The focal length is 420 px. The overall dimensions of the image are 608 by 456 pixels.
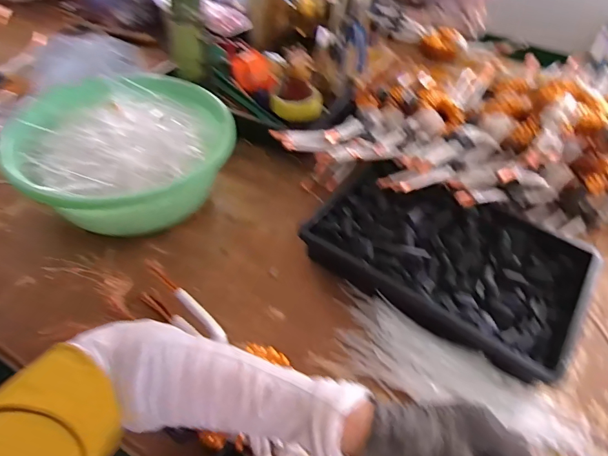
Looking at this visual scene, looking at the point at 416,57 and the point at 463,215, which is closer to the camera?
the point at 463,215

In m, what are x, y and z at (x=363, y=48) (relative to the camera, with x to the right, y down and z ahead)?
(0.134, -0.397, 0.925)

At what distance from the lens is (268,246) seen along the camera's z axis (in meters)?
0.657

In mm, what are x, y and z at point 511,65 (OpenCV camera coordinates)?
(540, -423, 1066)

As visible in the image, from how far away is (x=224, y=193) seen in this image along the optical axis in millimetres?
698

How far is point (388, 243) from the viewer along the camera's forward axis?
1.960 ft

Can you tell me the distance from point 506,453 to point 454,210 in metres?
0.402

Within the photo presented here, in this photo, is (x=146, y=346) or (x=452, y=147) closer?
(x=146, y=346)

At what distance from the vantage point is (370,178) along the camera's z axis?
2.200ft

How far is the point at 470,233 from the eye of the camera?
613 mm

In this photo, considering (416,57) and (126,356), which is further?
(416,57)

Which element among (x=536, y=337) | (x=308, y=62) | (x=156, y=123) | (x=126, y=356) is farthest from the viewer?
(x=308, y=62)

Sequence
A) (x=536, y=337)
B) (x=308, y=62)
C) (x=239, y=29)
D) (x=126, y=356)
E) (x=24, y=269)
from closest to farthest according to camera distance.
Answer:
(x=126, y=356) → (x=536, y=337) → (x=24, y=269) → (x=308, y=62) → (x=239, y=29)

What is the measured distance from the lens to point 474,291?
561 mm

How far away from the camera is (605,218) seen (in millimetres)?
692

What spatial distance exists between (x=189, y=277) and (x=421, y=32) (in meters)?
0.964

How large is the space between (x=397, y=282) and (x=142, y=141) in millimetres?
442

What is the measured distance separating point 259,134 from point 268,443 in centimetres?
52.1

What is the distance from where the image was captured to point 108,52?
75.9 cm

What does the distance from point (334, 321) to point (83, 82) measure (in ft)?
1.895

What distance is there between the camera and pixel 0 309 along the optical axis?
543mm

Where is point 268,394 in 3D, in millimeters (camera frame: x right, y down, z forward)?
(-26, 122, 307)

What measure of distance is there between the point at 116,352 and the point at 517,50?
1.088 m
